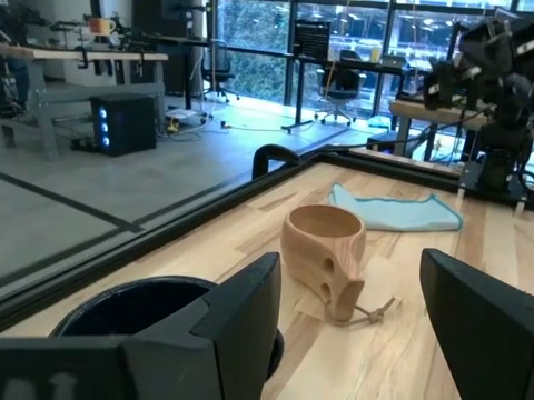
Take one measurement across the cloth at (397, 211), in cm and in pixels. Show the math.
Actual span ≈ 20.8 cm
Edges: (331, 203), (462, 220)
Span in pixels = √((462 − 331)² + (220 − 203)²) = 132 px
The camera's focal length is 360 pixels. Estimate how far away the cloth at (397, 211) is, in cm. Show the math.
Depth = focal length × actual span ÷ span in pixels = 360 × 20.8 ÷ 132 = 56.7 cm
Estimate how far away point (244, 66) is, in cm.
467.5
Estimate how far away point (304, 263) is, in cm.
37.6
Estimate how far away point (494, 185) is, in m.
0.695
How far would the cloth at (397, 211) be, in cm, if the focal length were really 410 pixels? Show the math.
Depth = focal length × actual span ÷ span in pixels = 410 × 20.8 ÷ 132 = 64.6 cm
